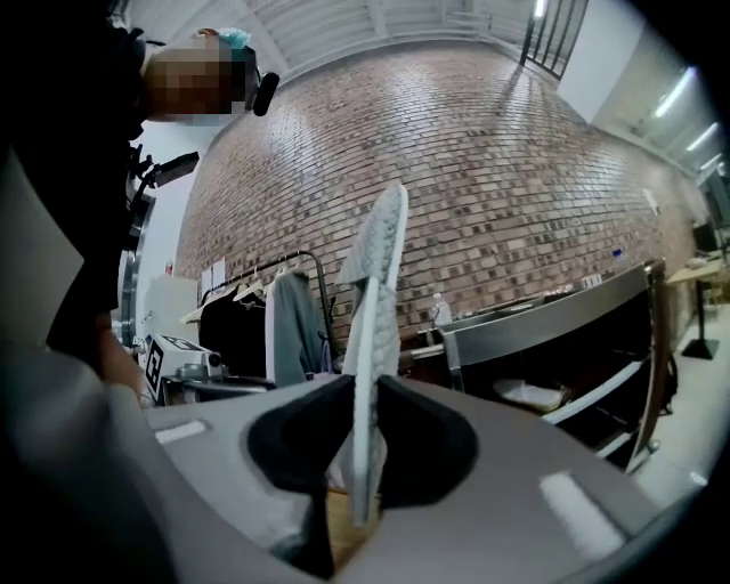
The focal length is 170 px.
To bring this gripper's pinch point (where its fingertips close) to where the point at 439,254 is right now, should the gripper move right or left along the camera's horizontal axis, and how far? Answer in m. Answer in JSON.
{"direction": "right", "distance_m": 0.368}

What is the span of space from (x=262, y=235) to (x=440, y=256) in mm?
1221

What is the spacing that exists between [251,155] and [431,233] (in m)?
2.114

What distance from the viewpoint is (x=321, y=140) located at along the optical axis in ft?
3.724

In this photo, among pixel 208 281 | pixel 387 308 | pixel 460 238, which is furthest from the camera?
pixel 208 281

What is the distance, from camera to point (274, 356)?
1.519 ft

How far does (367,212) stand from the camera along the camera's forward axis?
0.940 metres

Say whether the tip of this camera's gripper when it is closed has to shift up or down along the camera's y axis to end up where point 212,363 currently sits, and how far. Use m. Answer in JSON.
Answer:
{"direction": "down", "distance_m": 0.040}

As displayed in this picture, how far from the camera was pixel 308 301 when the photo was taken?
0.750m

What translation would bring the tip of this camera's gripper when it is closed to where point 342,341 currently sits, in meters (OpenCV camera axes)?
(-0.124, 0.206, 0.784)

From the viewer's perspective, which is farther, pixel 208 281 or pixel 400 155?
pixel 208 281

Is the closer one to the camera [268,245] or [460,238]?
[460,238]

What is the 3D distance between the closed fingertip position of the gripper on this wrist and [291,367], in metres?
0.435

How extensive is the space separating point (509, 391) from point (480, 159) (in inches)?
48.98

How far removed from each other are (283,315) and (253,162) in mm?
1918

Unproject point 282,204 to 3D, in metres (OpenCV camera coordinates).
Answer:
(-0.636, -0.659, 1.132)

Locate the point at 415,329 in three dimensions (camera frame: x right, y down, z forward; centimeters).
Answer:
(23.2, 17.5, 80.3)

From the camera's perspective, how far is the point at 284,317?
0.503 meters

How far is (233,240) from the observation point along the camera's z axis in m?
1.249

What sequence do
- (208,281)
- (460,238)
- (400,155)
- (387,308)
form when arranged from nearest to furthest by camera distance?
(387,308) → (460,238) → (400,155) → (208,281)

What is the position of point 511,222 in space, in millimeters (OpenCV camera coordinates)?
(775, -376, 732)

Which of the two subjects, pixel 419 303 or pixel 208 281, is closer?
pixel 419 303

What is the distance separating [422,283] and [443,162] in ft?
2.553

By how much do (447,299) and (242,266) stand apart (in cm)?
143.6

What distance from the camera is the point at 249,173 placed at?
1.342 meters

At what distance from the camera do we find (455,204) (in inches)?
32.24

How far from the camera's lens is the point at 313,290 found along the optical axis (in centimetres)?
97.1
